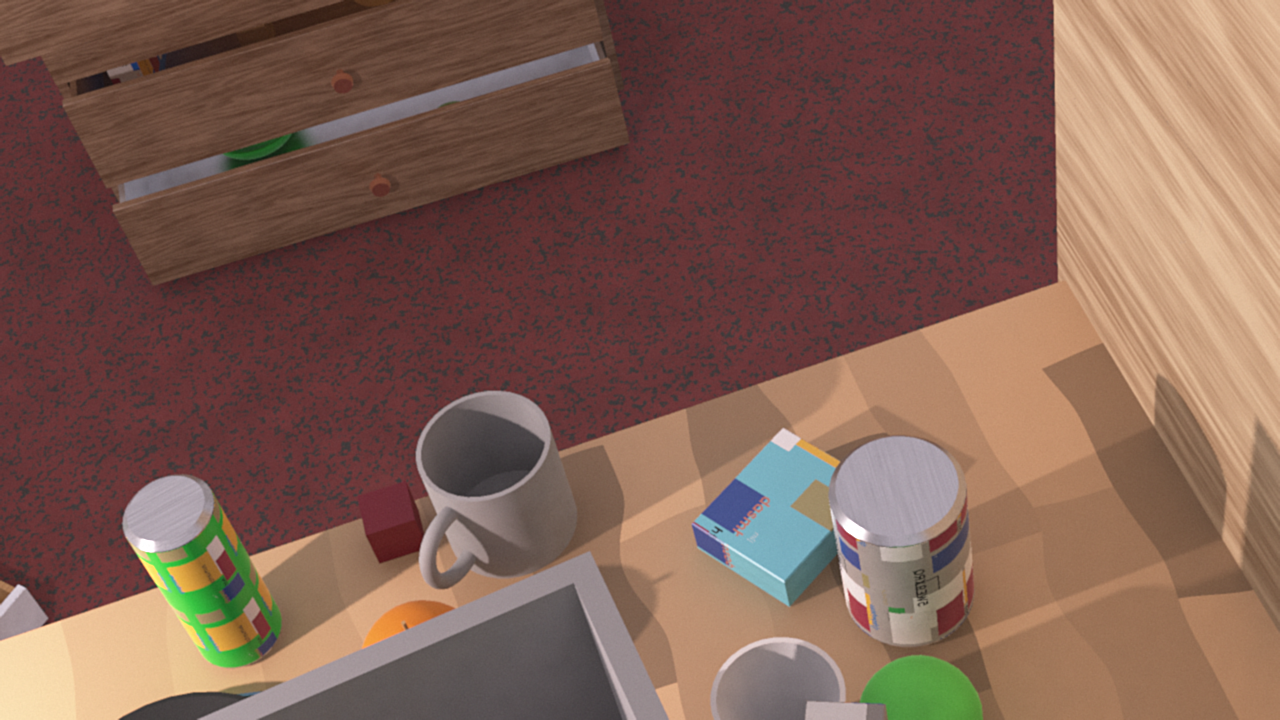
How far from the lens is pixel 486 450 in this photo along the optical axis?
124.1cm

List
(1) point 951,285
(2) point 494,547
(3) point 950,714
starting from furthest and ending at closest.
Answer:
(1) point 951,285 → (2) point 494,547 → (3) point 950,714

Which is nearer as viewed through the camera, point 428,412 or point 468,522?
point 468,522

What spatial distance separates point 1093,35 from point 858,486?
274 millimetres

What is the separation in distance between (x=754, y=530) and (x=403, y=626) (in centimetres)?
21.3

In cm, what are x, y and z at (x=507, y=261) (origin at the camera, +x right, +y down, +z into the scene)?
(-17.3, -12.9, 261.3)

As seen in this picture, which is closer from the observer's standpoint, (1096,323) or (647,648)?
(647,648)

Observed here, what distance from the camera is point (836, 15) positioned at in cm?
280.8

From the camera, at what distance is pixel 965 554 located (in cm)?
109.5

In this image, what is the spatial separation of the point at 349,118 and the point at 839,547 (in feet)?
6.086

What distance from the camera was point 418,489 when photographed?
2397 millimetres

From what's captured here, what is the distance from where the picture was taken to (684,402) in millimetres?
2413

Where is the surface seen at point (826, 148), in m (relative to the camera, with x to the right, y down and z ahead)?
(0.247, -0.280, 2.645)

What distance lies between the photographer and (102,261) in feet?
9.004

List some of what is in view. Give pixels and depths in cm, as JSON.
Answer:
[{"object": "can", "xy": [203, 570], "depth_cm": 112.7}, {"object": "box", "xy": [774, 518], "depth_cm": 117.5}]

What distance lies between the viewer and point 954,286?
245.6 cm

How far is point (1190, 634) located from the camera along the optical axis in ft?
3.645

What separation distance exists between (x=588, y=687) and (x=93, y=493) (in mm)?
1618
